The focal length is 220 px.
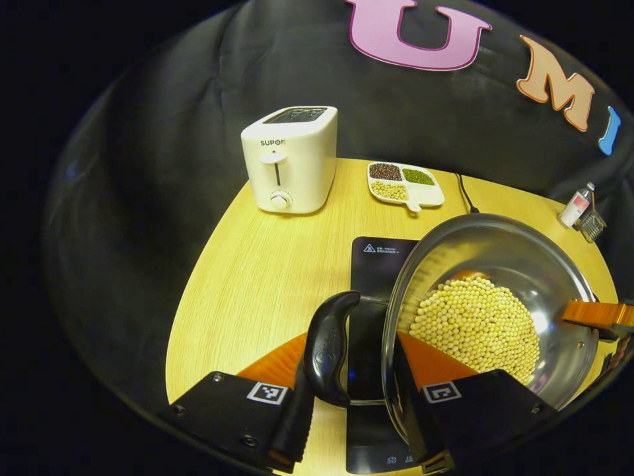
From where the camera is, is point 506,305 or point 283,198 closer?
point 506,305

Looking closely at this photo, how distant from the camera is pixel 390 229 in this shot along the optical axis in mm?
322

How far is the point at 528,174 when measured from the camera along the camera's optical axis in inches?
13.71

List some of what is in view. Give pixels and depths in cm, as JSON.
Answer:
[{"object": "shiny pot", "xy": [528, 265], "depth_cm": 14.3}, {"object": "small bean dish", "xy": [405, 184], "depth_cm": 38.5}, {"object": "black cooktop", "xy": [376, 265], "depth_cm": 22.7}, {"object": "white toaster", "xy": [293, 158], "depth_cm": 26.6}, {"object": "wooden table", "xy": [249, 277], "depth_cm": 27.1}]

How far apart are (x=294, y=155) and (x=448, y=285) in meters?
0.255

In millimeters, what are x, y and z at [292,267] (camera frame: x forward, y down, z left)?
(279, 44, 33)

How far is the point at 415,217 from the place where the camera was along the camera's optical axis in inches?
13.38

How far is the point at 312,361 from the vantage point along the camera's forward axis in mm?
91

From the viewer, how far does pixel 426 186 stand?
15.12 inches

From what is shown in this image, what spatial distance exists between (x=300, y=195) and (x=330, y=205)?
71 mm

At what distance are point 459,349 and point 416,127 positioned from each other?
0.478m

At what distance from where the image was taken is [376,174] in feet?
1.341

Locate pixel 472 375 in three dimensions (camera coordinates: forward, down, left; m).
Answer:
(0.056, 0.072, -0.066)

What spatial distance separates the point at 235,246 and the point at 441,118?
1.650ft

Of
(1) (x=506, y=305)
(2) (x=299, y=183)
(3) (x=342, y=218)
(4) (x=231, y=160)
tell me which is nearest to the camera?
(1) (x=506, y=305)

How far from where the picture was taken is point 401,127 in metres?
0.387

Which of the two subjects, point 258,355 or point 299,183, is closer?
point 258,355

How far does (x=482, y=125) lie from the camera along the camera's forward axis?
30.7 centimetres
